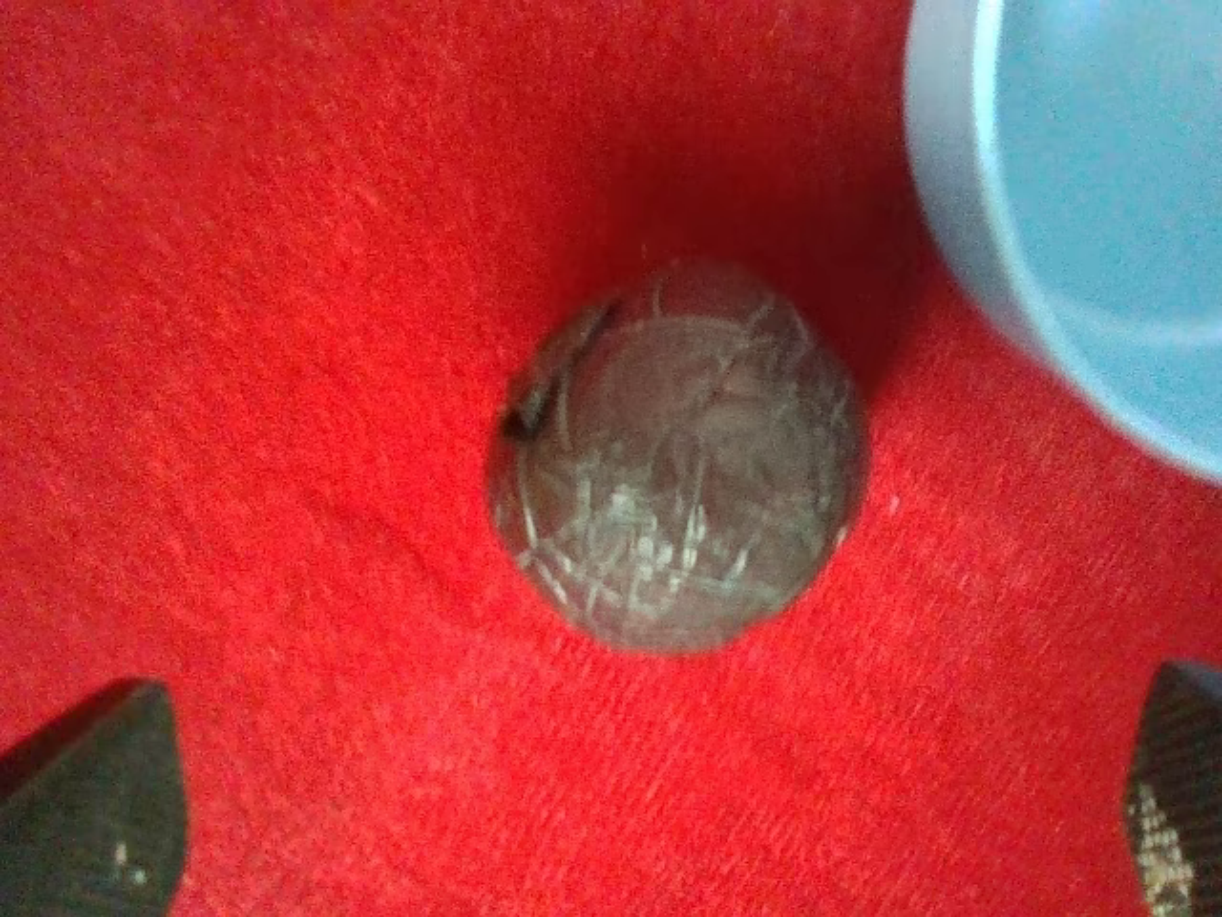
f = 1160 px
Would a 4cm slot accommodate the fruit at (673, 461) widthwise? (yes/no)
no
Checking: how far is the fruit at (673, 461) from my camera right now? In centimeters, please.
Somewhere near 15.6cm.
